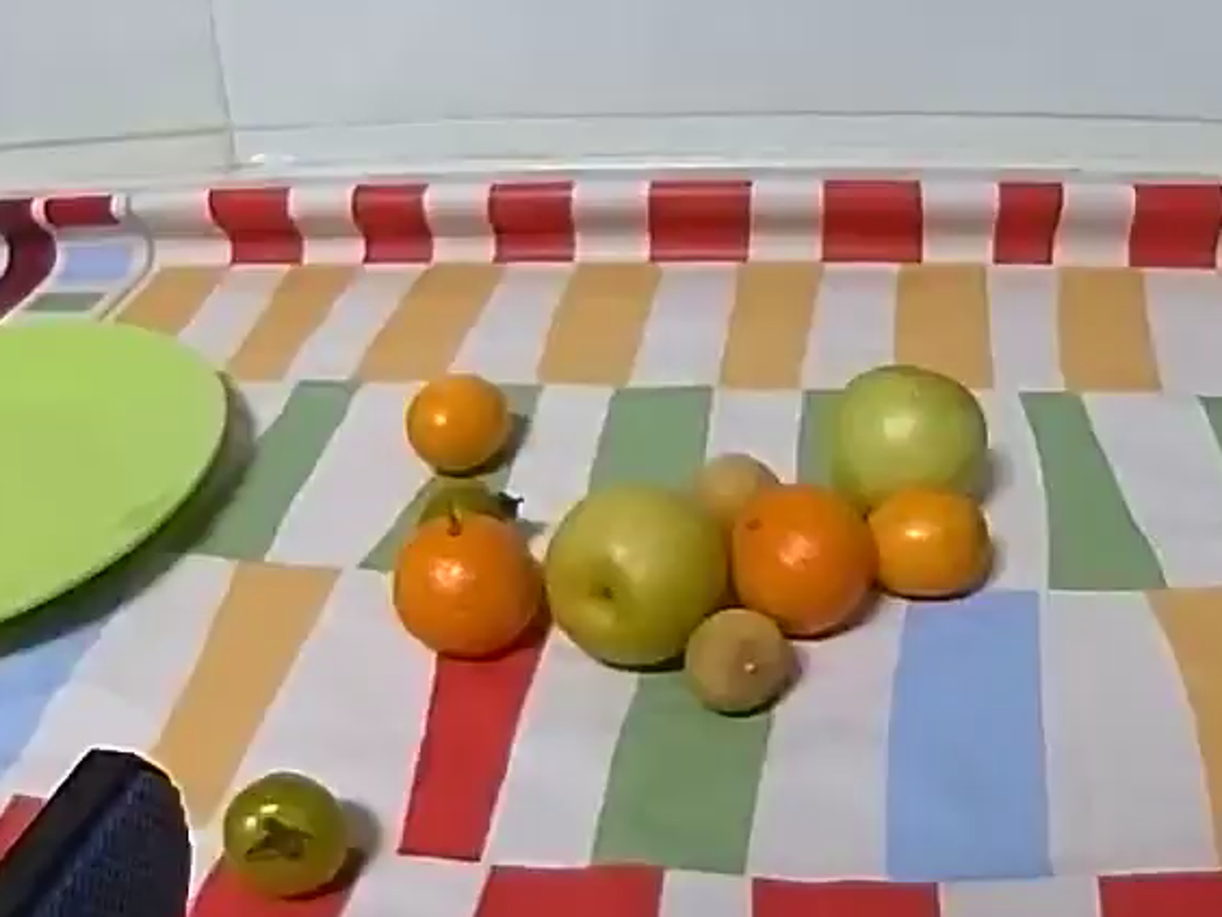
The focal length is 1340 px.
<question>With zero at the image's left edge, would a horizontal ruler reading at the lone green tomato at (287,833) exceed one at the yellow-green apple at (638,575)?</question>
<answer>No.</answer>
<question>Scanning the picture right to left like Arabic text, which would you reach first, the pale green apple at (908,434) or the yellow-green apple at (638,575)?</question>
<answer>The pale green apple.</answer>
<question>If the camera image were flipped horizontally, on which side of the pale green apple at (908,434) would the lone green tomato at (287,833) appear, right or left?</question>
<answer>Right.</answer>
